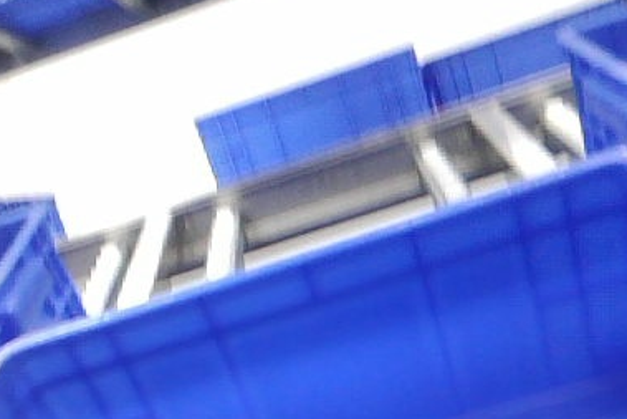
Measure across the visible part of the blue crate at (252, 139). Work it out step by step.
True span ≈ 41.7 cm
Edge pixels: (207, 154), (421, 82)
Apparent span = √((421 - 207)² + (154 - 82)²) = 226 px
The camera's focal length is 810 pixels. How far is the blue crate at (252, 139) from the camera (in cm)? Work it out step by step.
Distance = focal length × true span / apparent span = 810 × 41.7 / 226 = 149.5 cm
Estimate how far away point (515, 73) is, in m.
1.788
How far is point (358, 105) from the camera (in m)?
1.500
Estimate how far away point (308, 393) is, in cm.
55.5
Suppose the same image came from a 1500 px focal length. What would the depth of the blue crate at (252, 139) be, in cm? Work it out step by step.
Distance = focal length × true span / apparent span = 1500 × 41.7 / 226 = 276.8 cm
